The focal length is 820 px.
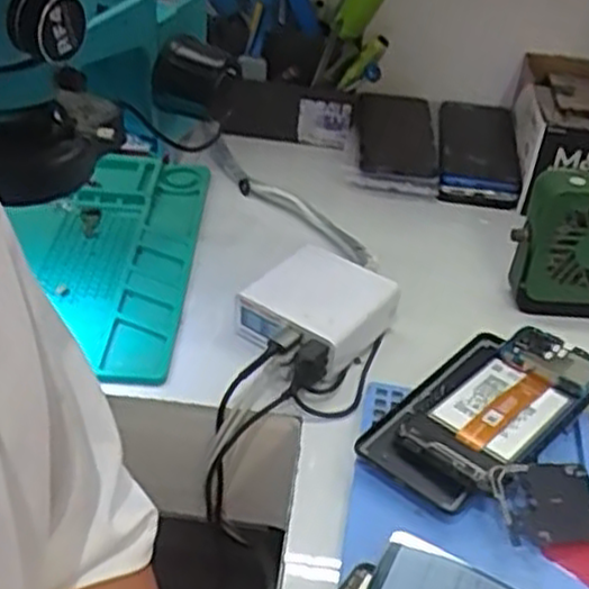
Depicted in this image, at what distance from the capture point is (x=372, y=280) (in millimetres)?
595

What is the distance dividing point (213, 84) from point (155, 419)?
0.225 m

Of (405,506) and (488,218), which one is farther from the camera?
(488,218)

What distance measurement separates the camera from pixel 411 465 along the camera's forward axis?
1.580ft

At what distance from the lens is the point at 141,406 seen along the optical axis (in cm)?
54.1

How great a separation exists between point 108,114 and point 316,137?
1.157ft

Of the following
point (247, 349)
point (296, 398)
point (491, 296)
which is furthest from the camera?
point (491, 296)

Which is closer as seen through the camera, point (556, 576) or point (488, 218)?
point (556, 576)

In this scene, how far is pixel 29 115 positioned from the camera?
0.496 m

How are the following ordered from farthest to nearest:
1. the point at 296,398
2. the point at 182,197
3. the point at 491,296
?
the point at 182,197
the point at 491,296
the point at 296,398

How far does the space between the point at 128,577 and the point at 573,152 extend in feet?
1.702

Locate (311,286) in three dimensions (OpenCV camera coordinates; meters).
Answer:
(0.012, -0.006, 0.586)

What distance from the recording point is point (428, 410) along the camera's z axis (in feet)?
1.665

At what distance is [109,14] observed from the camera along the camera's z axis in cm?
53.3

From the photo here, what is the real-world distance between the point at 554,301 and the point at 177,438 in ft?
1.006

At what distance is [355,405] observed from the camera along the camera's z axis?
54.5cm

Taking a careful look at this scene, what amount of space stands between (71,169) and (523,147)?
16.95 inches

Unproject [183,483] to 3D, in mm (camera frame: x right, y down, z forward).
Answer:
(-76, 131, 567)

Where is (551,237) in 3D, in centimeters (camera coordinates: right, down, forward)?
(19.2, -4.2, 61.1)

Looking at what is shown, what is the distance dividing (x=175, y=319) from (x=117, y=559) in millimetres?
247

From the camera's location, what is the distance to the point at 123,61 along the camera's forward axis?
1.820ft

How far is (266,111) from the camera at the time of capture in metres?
0.857
